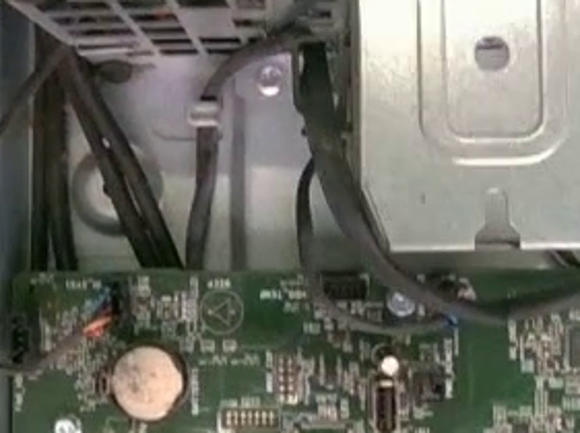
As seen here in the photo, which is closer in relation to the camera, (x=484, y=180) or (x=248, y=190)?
(x=484, y=180)

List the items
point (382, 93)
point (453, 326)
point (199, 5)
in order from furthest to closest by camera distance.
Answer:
point (453, 326) → point (199, 5) → point (382, 93)

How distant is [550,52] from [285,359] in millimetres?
119

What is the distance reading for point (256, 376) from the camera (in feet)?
0.761

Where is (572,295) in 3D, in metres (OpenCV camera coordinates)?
(0.076, 0.021, 0.222)

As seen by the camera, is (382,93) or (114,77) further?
(114,77)

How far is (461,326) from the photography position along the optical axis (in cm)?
23.1

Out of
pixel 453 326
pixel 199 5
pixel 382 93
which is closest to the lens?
pixel 382 93

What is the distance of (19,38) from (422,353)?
0.145 meters

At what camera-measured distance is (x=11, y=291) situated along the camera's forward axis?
23.3 cm

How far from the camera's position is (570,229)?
150mm

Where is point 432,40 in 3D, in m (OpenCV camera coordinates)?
(0.026, -0.032, 0.149)

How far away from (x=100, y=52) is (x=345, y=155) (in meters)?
0.097

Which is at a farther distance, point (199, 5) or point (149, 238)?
point (149, 238)

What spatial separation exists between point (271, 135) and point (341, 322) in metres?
0.059

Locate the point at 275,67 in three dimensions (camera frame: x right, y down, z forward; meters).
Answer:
(-0.004, -0.045, 0.242)

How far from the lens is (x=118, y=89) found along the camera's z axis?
25.0cm

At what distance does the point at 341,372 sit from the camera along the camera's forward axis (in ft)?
0.760

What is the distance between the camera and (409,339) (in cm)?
23.1

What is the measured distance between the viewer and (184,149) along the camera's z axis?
24.9 centimetres

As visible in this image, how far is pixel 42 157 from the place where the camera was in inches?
9.65

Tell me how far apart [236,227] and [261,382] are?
4.6cm

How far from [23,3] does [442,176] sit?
0.092 m
